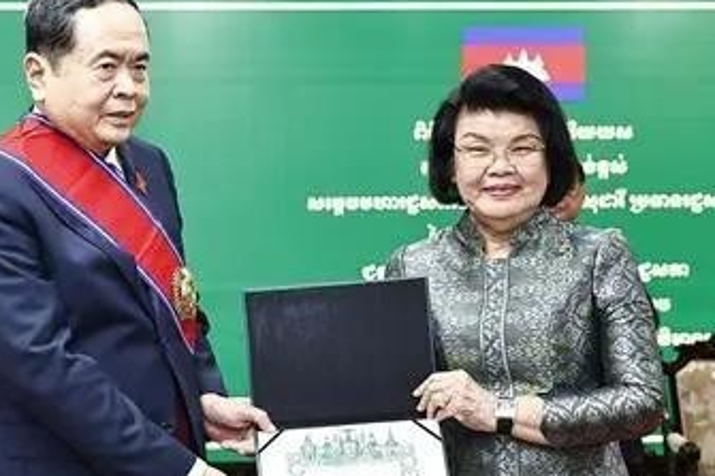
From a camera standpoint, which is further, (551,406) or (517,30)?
(517,30)

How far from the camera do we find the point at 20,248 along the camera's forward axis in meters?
2.07

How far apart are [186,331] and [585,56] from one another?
493 cm

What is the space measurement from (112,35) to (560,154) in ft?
2.19

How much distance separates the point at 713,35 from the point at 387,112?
140 centimetres

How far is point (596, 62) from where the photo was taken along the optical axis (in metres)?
6.95

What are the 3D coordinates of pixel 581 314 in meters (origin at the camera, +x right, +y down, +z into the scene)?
(0.31, 0.11, 2.33)

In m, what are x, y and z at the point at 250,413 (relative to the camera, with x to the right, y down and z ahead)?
(-0.14, 0.23, 2.25)

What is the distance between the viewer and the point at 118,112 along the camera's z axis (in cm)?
212

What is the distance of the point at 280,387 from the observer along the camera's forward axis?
2232 millimetres

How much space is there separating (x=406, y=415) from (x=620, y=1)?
499 cm

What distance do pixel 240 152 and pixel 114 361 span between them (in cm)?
466

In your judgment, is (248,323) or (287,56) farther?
(287,56)

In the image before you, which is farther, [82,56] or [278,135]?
[278,135]

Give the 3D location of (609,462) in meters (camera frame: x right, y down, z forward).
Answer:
(0.35, 0.31, 2.37)

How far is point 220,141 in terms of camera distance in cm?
673

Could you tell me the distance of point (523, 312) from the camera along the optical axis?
232 centimetres

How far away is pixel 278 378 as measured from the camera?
7.31 ft

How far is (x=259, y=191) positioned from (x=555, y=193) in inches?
173

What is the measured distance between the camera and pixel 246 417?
7.37 ft

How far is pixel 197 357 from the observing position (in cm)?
229
